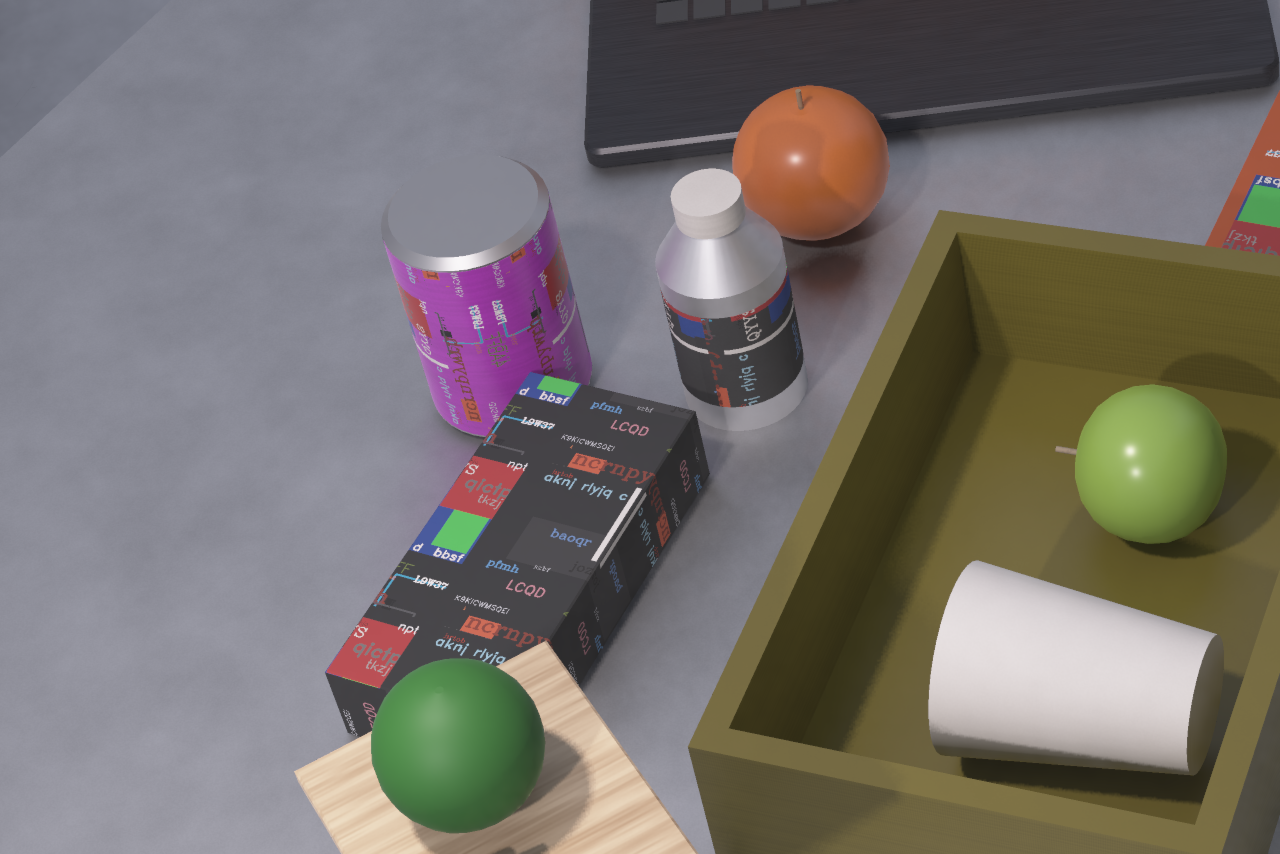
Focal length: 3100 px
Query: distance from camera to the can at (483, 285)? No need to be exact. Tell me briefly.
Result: 131 centimeters from the camera.
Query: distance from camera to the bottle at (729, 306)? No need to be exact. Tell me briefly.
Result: 131 centimeters from the camera.
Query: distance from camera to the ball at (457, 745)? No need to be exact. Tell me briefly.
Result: 98 centimeters from the camera.
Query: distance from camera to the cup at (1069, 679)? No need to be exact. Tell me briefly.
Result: 115 centimeters from the camera.
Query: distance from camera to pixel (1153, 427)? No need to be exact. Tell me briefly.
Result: 123 centimeters from the camera.
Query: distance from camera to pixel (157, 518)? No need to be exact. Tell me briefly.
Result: 139 centimeters from the camera.
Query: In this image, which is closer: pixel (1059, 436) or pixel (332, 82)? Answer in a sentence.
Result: Pixel (1059, 436) is closer to the camera.
